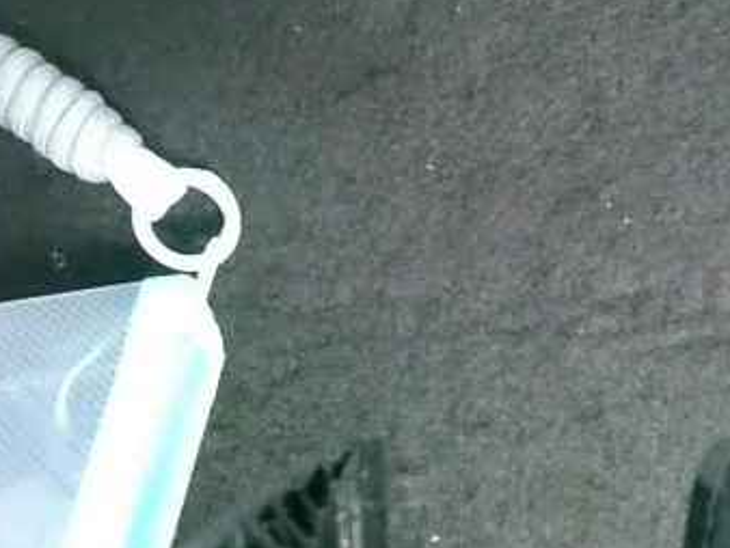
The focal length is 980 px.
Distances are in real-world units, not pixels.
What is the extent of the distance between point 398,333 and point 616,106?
0.243ft

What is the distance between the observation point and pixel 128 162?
0.239m

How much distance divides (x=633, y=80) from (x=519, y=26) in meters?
0.029

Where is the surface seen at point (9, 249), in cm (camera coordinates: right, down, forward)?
(-8.8, -0.6, 25.0)

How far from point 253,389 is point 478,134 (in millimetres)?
84

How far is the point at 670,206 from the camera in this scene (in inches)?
9.02

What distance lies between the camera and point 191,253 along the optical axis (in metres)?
0.243

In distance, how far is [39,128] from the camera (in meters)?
0.239

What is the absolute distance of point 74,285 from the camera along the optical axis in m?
0.252

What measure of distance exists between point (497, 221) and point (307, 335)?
0.054 m

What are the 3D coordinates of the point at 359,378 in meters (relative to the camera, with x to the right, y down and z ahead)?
(-0.001, 0.026, 0.243)

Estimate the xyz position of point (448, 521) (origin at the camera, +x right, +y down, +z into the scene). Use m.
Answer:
(0.021, 0.064, 0.250)

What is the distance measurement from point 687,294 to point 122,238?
0.139 meters

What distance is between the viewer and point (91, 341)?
25.1 cm

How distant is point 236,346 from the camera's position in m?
0.245

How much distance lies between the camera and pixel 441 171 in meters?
0.231

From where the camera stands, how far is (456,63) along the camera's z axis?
0.226 m

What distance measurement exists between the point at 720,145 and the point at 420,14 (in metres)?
0.076
